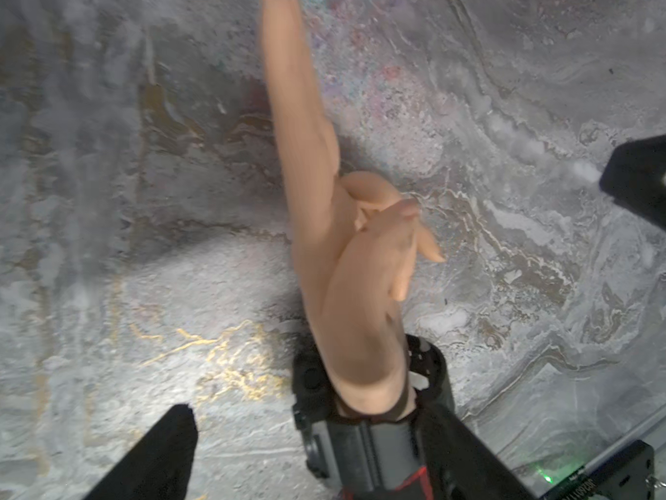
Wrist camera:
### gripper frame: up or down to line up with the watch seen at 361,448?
Down.

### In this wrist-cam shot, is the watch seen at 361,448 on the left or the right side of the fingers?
Right.

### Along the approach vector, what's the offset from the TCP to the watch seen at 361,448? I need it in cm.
1.7 centimetres.

